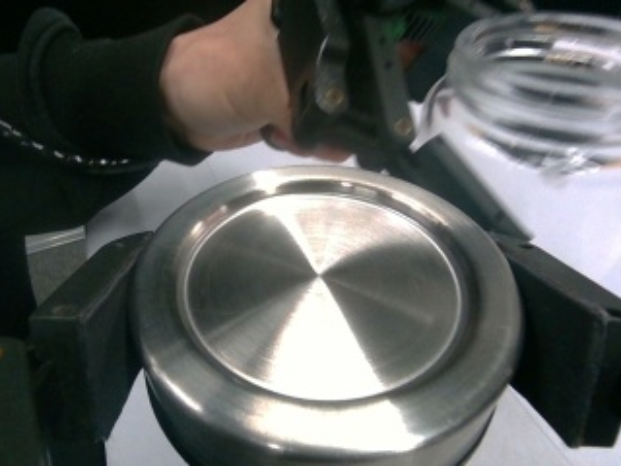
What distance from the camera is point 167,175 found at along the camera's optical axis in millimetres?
348

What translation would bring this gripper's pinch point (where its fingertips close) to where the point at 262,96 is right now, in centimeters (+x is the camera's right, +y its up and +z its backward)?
(-2.0, 6.5, -6.5)

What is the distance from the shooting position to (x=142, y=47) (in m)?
0.198

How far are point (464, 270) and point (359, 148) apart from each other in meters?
0.066

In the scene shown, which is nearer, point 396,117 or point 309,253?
point 309,253

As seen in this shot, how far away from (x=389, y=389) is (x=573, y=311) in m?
0.033

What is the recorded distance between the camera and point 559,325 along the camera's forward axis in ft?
0.237

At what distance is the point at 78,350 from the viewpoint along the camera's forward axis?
0.060m

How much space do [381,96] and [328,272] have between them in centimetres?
6.9

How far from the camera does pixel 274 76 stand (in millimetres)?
171

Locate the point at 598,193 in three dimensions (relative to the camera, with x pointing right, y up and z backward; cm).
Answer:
(22.5, 3.1, -34.9)

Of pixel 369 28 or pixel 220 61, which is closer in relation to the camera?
pixel 369 28

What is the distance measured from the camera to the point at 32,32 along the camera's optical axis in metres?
0.199

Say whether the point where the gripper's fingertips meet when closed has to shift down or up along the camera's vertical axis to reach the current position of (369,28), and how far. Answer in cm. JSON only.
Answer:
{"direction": "up", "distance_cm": 7.2}

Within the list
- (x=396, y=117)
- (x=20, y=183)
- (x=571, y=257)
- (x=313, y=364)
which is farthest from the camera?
(x=571, y=257)

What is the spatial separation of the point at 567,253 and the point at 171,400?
31.0 cm

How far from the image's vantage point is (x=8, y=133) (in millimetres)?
209

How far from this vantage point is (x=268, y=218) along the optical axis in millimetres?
85

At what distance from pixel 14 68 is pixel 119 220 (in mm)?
130

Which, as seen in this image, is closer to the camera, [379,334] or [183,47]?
[379,334]

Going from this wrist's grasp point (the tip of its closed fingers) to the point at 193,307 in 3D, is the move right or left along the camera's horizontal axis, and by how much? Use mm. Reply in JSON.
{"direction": "left", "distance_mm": 19}

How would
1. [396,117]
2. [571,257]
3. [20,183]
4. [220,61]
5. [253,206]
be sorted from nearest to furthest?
[253,206] < [396,117] < [220,61] < [20,183] < [571,257]

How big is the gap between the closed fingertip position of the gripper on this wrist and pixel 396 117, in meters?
0.047

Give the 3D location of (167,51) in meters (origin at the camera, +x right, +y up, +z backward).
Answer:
(-0.069, 0.088, -0.198)

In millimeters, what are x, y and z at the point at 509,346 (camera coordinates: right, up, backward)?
(30, -17, -67)

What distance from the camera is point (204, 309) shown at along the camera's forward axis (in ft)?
0.226
